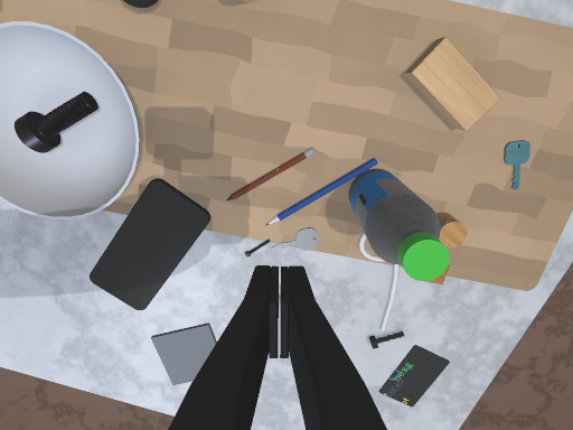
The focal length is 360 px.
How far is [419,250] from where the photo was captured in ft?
0.774

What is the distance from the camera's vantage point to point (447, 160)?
381 millimetres

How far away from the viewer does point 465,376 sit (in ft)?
1.541

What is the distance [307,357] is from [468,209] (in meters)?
0.375

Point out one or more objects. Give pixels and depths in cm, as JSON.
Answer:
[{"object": "block", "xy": [452, 84], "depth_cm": 33.3}, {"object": "pen", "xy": [325, 190], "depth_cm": 38.6}, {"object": "cylinder", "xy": [451, 231], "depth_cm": 37.2}, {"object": "key", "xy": [302, 240], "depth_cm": 41.0}, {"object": "bottle", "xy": [398, 224], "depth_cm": 26.1}, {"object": "phone", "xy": [149, 244], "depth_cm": 41.0}]

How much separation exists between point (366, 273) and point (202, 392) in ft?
1.232

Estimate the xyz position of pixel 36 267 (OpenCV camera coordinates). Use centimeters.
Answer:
(-29.8, 6.2, 43.2)

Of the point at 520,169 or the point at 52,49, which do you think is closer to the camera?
the point at 52,49

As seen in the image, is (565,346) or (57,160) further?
(565,346)

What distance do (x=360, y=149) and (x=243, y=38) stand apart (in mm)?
159

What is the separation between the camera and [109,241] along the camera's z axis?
1.376 ft

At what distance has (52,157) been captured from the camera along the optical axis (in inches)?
15.13

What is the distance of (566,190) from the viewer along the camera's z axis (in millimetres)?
388

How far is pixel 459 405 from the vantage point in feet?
1.592

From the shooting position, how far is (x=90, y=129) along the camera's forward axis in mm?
375

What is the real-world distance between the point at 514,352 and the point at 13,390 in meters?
2.264

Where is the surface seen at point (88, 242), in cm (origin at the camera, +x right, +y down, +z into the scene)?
(-22.9, 3.2, 42.0)

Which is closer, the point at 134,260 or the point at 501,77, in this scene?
the point at 501,77
